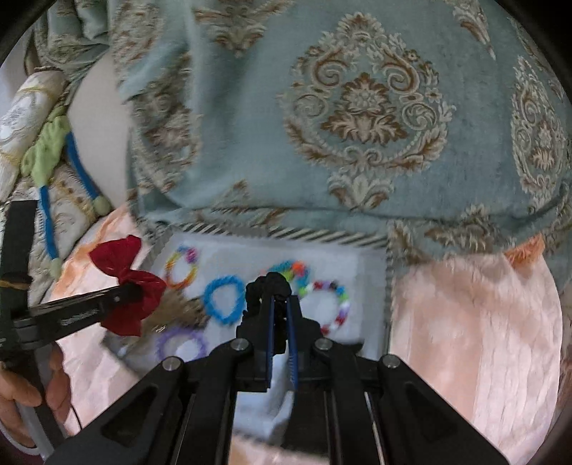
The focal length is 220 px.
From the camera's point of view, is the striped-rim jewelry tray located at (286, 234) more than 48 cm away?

no

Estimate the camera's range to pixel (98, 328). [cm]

approximately 26.1 cm

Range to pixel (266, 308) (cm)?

approximately 10.5 cm

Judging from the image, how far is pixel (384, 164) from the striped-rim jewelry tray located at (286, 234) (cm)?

approximately 14.8 cm

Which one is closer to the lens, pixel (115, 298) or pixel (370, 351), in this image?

pixel (115, 298)

